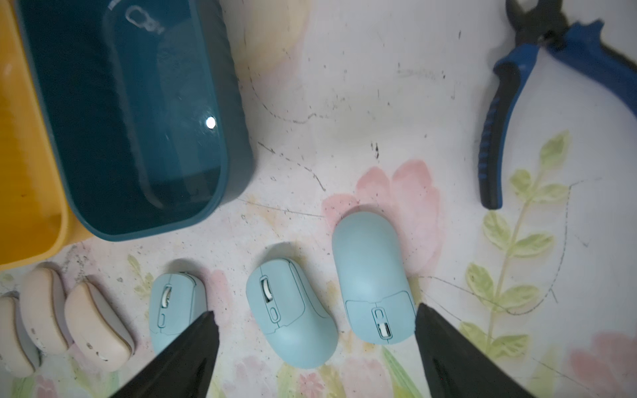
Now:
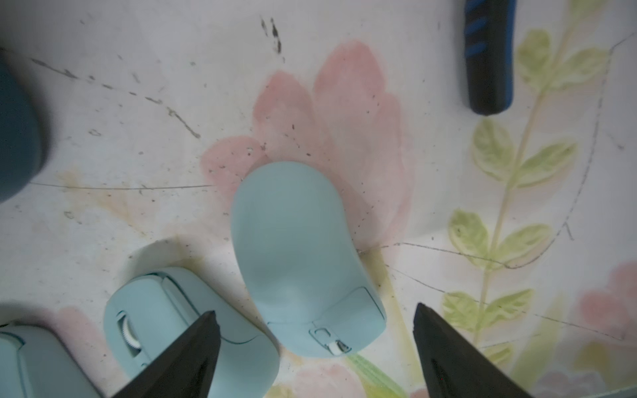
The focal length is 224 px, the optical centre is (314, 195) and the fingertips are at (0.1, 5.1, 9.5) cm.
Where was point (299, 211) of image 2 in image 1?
[375, 240]
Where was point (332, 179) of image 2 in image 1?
[394, 227]
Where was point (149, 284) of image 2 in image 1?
[282, 263]
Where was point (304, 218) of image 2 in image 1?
[378, 244]
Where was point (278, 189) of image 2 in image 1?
[365, 226]
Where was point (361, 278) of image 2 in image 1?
[406, 286]
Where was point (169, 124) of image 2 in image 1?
[311, 181]
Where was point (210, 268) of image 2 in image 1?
[309, 265]
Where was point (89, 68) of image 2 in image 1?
[282, 150]
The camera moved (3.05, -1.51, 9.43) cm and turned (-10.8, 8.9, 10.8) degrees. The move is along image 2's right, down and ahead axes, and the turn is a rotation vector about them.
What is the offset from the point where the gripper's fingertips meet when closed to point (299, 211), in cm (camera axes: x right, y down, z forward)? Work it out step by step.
Match in image 1: (375, 240)
Lens distortion: small
Corrected for the turn = (375, 240) rotated by (10.8, -8.9, -10.8) degrees = (341, 188)
Disparity in x = 341 - 299 = 42 px
Pixels from centre = 341 - 314 = 27 px
Depth = (focal length × move right - pixels from centre × move ahead) / disparity = (224 × 3.05 - 27 × 9.43) / 42 = (683.2 - 254.61) / 42 = 428.59 / 42 = 10.2 cm
Right of the camera = (x - centre x) × depth / focal length = (299 - 314) × 10.2 / 224 = -0.7 cm
Down from the camera = (y - centre y) × depth / focal length = (211 - 195) × 10.2 / 224 = 0.7 cm
From the fingertips = (right, down, depth) - fingertips = (-0.7, 0.7, 10.2) - (0.1, 5.1, 9.5) = (-0.8, -4.4, 0.7) cm
Between the fingers? no
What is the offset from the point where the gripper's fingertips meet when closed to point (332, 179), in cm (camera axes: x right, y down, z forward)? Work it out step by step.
Match in image 1: (394, 227)
Lens distortion: small
Corrected for the turn = (394, 227) rotated by (10.8, -8.9, -10.8) degrees = (357, 173)
Disparity in x = 357 - 332 = 25 px
Pixels from centre = 357 - 314 = 43 px
Depth = (focal length × move right - pixels from centre × move ahead) / disparity = (224 × 3.05 - 43 × 9.43) / 25 = (683.2 - 405.49) / 25 = 277.71 / 25 = 11.1 cm
Right of the camera = (x - centre x) × depth / focal length = (332 - 314) × 11.1 / 224 = 0.9 cm
Down from the camera = (y - centre y) × depth / focal length = (179 - 195) × 11.1 / 224 = -0.8 cm
From the fingertips = (right, down, depth) - fingertips = (0.9, -0.8, 11.1) - (0.1, 5.1, 9.5) = (0.8, -5.9, 1.6) cm
Between the fingers? no
